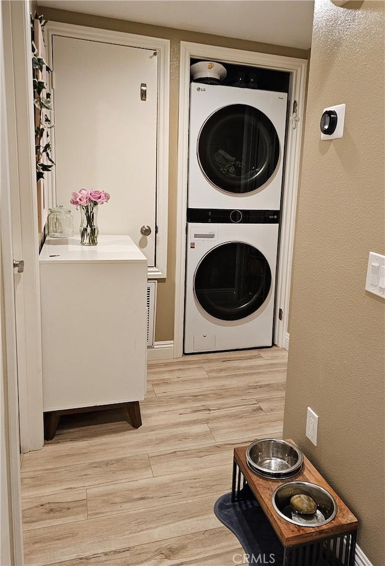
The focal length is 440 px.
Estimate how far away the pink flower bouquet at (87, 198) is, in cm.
253.7
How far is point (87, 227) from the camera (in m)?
2.547
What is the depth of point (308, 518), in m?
1.532
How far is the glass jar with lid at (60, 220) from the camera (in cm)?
272.4
